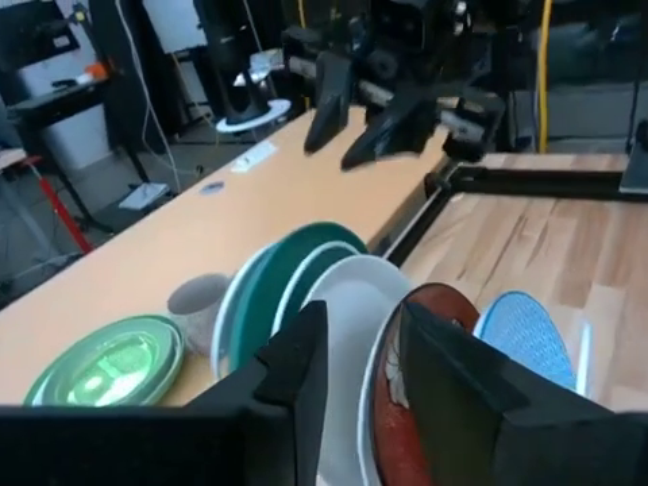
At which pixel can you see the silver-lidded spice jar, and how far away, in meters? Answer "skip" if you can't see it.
skip
grey mug visible? Yes or no?
yes
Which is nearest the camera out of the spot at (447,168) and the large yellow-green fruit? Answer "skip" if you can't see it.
skip
